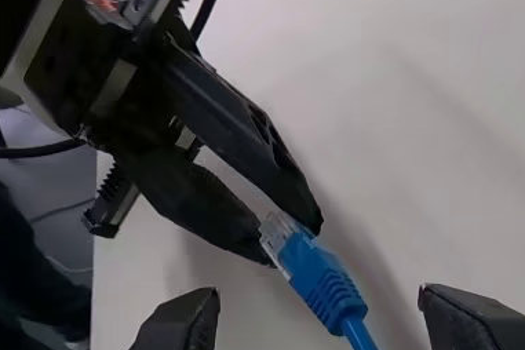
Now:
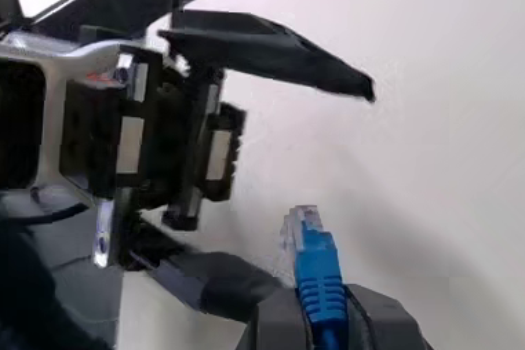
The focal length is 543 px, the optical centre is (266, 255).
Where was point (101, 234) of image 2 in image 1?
moved
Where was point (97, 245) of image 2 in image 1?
moved
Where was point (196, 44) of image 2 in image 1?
moved
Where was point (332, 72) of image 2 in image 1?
moved
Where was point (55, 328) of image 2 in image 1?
[38, 276]
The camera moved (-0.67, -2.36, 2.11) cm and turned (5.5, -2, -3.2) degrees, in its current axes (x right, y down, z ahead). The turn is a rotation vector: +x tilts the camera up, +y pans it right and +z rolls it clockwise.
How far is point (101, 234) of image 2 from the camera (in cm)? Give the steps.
Match in image 1: it moved, so can't triangulate
Estimated depth: about 19.3 cm
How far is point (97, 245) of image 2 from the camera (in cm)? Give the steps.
Match in image 1: it moved, so can't triangulate
Estimated depth: about 19.7 cm
